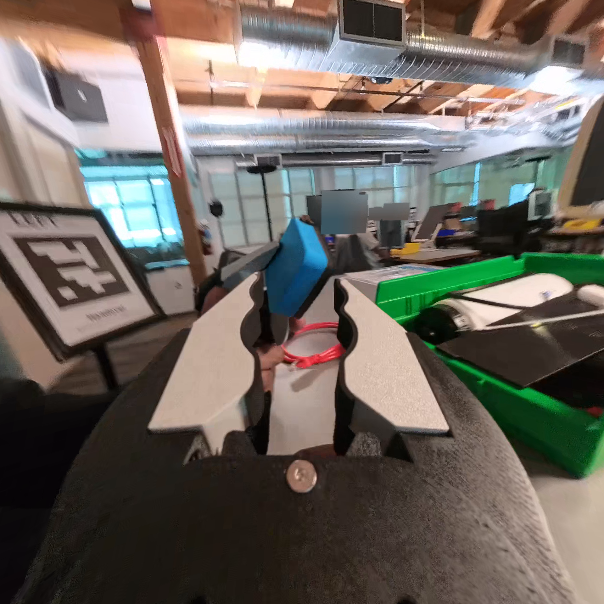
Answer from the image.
Which of point (165, 336) and point (466, 96) is the camera farther from?
Answer: Point (466, 96).
Please tell me the depth of point (502, 275) as seen from the camera.
Answer: About 384 mm.
In this picture, how far from the camera is point (303, 46)?
Answer: About 2249 mm.
What depth would a depth sensor at the camera report for point (133, 288)?
Answer: About 617 mm.
Please compute the straight-line distance between point (447, 521) and point (502, 275).
Answer: About 445 mm.
